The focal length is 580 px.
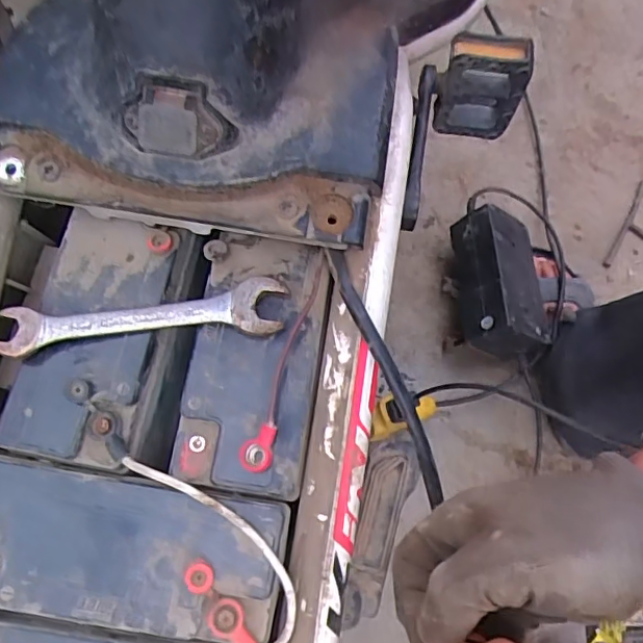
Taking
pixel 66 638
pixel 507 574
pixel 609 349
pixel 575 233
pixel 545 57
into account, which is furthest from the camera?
pixel 545 57

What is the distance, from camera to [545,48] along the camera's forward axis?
1.027 m

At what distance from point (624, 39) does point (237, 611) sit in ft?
3.903

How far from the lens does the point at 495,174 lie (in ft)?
2.865

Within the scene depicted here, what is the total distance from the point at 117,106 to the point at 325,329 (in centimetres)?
16.4

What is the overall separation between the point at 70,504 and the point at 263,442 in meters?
0.106

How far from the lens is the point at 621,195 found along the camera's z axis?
0.935 m

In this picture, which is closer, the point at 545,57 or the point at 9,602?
the point at 9,602

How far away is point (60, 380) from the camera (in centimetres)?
32.5

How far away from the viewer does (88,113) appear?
0.329 meters

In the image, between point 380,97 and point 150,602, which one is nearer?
point 150,602

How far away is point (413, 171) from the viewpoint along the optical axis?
413 millimetres

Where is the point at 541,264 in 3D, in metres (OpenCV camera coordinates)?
(0.300, -0.077, 0.796)

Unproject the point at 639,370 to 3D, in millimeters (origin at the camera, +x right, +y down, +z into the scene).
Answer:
(310, 48, 566)

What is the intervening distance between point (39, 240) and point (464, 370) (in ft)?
1.771

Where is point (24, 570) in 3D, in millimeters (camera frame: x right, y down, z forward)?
(-151, 127, 296)

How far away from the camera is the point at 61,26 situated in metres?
0.353

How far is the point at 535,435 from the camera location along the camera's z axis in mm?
732

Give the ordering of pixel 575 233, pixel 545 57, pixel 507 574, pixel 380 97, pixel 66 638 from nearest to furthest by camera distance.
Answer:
pixel 507 574, pixel 66 638, pixel 380 97, pixel 575 233, pixel 545 57

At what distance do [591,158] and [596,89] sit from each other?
14.1 centimetres

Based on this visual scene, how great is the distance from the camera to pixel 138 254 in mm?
345

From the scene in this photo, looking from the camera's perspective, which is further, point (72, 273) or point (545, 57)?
point (545, 57)

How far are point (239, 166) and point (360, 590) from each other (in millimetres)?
265
